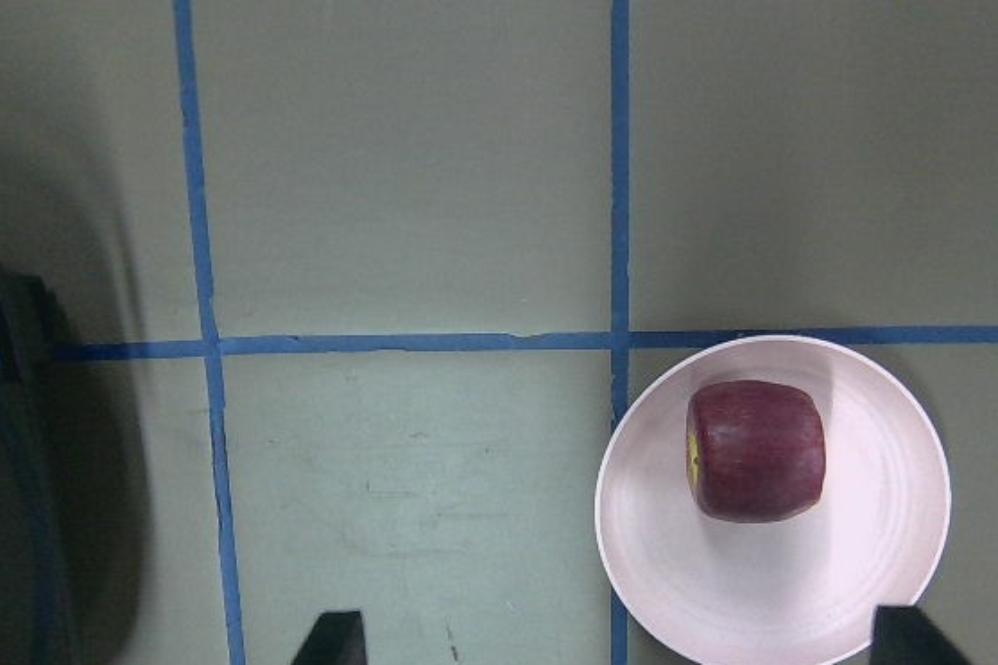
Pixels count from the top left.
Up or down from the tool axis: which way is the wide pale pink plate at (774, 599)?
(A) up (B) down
(B)
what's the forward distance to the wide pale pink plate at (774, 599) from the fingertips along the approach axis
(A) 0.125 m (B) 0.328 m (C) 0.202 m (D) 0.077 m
(B)
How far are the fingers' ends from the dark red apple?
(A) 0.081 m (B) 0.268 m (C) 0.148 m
(B)
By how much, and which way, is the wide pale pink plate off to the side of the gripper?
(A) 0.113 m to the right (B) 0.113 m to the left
(A)
